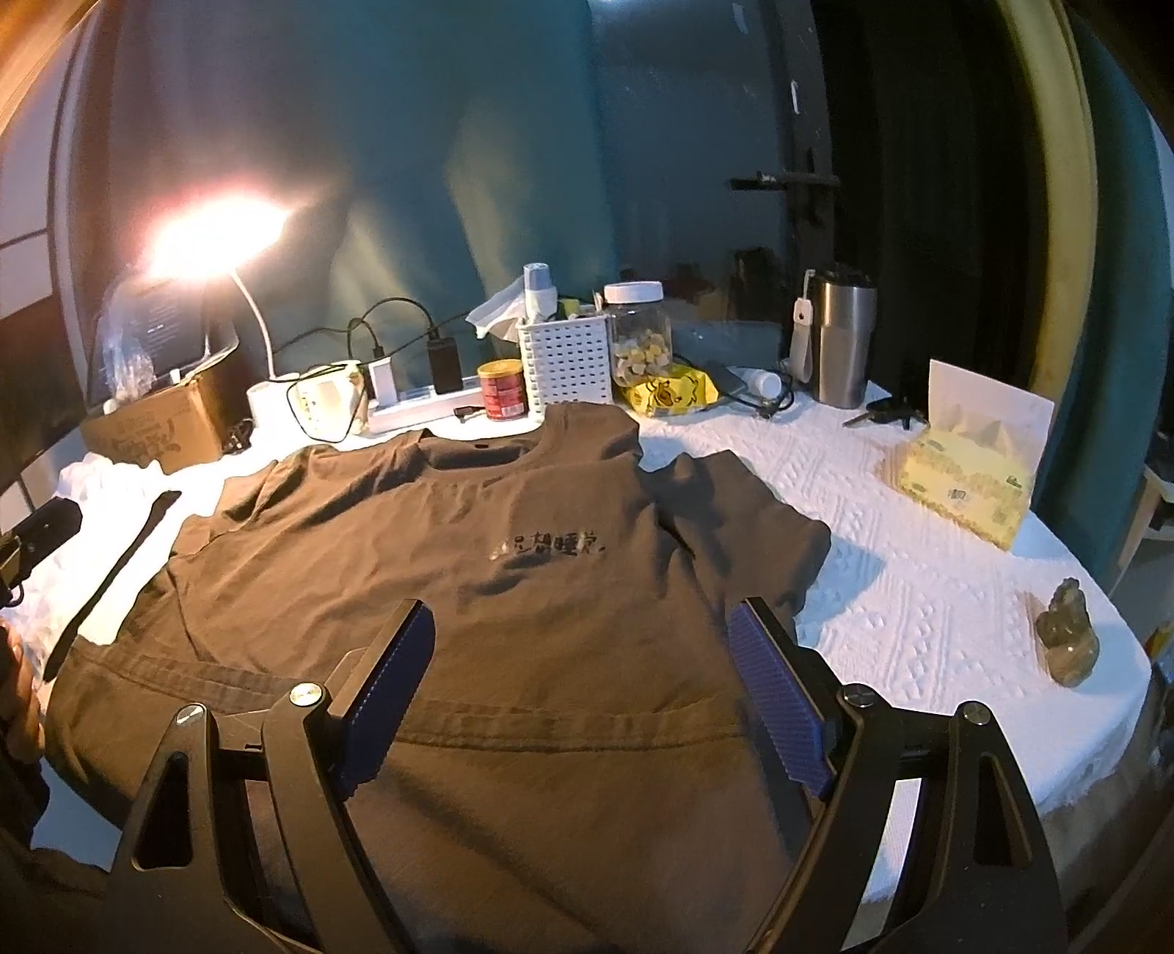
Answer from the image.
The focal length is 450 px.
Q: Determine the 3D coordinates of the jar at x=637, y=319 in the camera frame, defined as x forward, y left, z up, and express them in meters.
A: (0.468, -0.060, 0.173)
